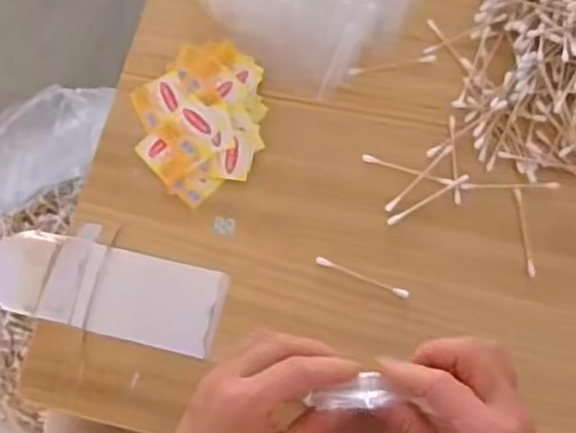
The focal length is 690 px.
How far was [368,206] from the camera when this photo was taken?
0.512m

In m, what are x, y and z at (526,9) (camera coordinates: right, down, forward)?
(0.185, -0.160, 0.542)

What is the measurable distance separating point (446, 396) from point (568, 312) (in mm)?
167

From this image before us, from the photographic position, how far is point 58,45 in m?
1.345

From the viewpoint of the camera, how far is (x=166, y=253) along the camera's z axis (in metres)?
0.510

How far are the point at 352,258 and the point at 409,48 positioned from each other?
0.178 meters

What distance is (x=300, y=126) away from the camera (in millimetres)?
530

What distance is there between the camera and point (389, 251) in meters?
0.501

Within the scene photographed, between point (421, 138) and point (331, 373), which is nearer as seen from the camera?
point (331, 373)

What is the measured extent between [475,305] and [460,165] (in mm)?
103

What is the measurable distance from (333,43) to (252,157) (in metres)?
0.113

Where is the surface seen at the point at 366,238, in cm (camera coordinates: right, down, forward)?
(5.7, 1.6, 50.5)

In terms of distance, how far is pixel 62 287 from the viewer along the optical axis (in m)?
0.503

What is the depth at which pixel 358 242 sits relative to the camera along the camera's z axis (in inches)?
19.84

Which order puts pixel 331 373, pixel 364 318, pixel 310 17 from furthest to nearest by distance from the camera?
pixel 310 17 → pixel 364 318 → pixel 331 373

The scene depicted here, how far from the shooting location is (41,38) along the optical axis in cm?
133.7

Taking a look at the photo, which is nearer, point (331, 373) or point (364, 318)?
point (331, 373)

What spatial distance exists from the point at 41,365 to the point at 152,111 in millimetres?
207

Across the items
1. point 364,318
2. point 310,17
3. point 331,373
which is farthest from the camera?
point 310,17

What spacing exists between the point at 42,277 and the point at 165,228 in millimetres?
98

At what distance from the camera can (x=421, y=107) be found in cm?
53.4

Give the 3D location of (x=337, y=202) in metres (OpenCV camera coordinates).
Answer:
(0.036, -0.011, 0.514)
